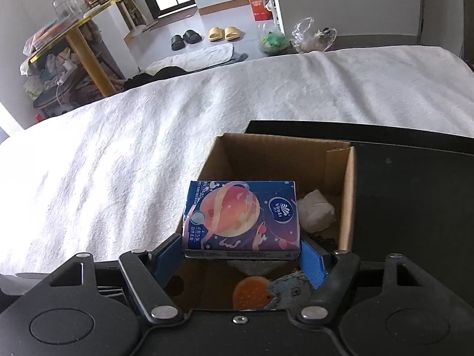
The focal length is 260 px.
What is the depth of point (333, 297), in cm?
6.2
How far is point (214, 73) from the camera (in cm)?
56.0
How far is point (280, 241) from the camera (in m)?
0.12
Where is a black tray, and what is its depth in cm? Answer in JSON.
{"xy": [431, 193], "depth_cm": 26.2}
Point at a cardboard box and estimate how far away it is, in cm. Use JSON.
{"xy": [260, 14], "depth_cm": 167.4}
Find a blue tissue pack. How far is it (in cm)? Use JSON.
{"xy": [232, 219], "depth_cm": 12.6}
